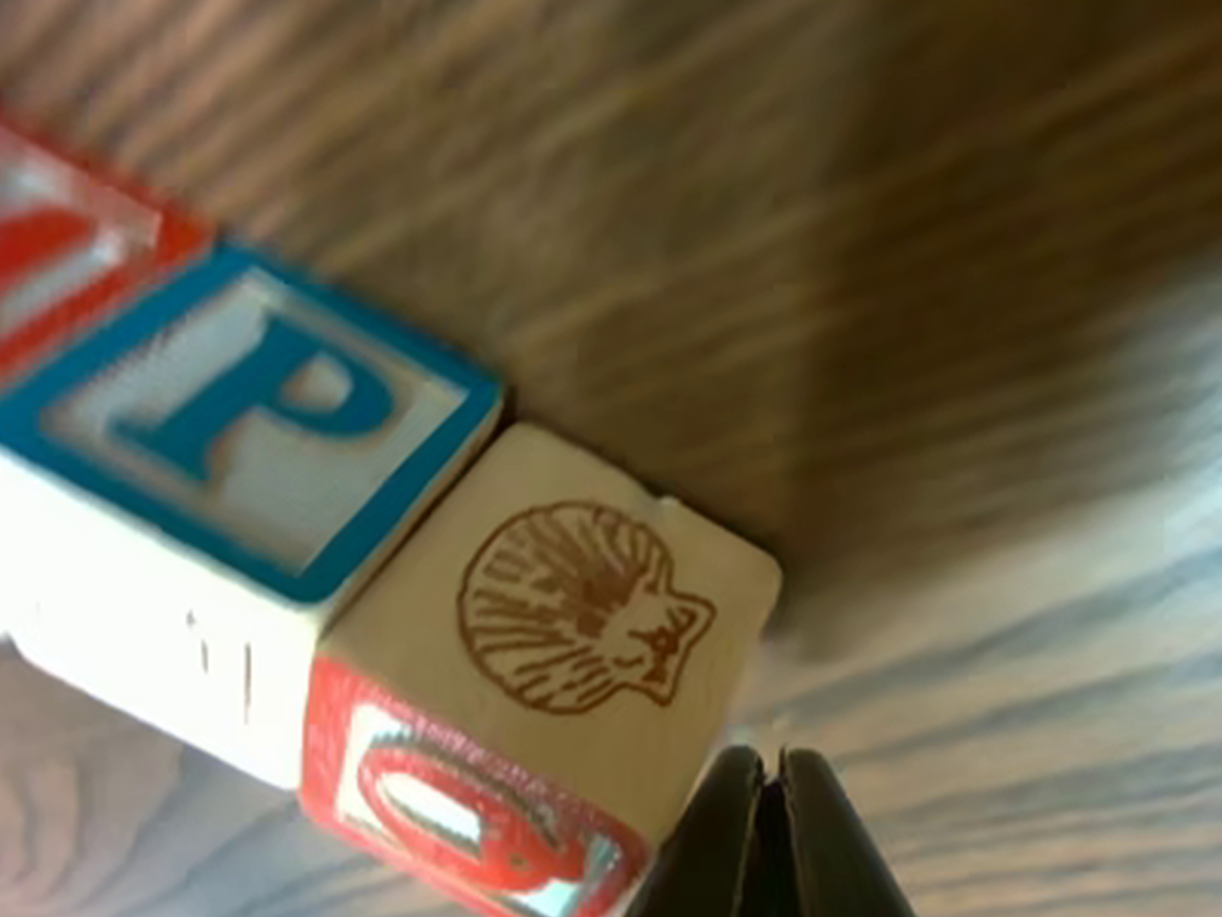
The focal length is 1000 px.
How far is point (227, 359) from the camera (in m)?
0.084
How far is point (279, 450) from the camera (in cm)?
8.1
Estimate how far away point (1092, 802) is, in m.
0.104
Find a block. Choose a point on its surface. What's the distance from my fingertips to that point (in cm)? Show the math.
Where the fingertips would meet: at (762, 803), depth ≈ 9.5 cm
Block: at (533, 658), depth ≈ 8.1 cm
Forward = object depth - fingertip depth = 8.1 - 9.5 = -1.4 cm
Right of the fingertips ≈ -1.9 cm
Down from the fingertips ≈ -1.7 cm
Distance = √(forward² + right² + down²) = √((-1.4)² + (-1.9)² + (-1.7)²) = 2.9 cm
